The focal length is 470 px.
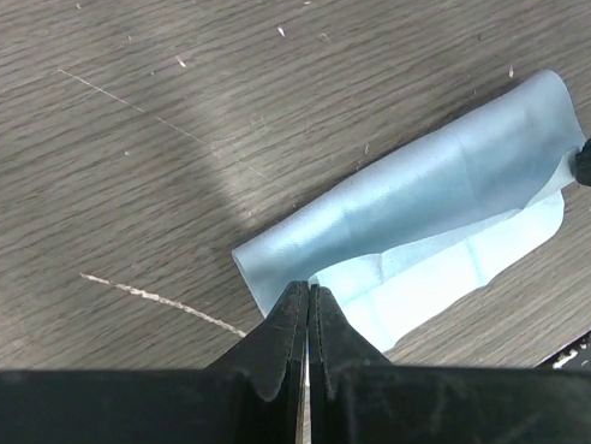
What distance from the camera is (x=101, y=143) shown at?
14.6cm

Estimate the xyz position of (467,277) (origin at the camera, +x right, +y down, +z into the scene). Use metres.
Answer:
(0.071, 0.023, 0.189)

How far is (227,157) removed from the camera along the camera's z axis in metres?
0.158

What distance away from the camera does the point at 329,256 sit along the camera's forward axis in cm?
16.2

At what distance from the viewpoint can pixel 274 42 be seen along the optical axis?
0.518ft

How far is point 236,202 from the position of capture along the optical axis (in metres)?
0.160

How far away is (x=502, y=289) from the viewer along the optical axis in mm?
197

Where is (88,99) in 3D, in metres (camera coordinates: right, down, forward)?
(-0.062, -0.037, 0.144)

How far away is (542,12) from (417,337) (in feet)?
0.458

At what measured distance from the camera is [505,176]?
17.6 centimetres

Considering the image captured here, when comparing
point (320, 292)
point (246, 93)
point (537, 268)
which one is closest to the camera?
point (320, 292)

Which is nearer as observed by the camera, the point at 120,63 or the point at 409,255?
the point at 120,63

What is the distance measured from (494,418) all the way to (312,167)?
5.49 inches

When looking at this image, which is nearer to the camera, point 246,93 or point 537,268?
point 246,93

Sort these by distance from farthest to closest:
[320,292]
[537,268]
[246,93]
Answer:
[537,268]
[246,93]
[320,292]

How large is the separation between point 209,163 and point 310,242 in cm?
4.2

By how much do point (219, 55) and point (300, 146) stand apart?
39 millimetres

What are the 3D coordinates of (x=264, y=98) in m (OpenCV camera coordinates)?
(-0.010, -0.041, 0.159)

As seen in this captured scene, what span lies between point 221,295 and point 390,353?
0.072 meters

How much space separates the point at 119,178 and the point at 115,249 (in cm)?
2.2

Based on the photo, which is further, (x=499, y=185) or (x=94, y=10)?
(x=499, y=185)

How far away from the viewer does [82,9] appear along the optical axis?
0.141m

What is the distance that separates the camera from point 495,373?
0.034 meters
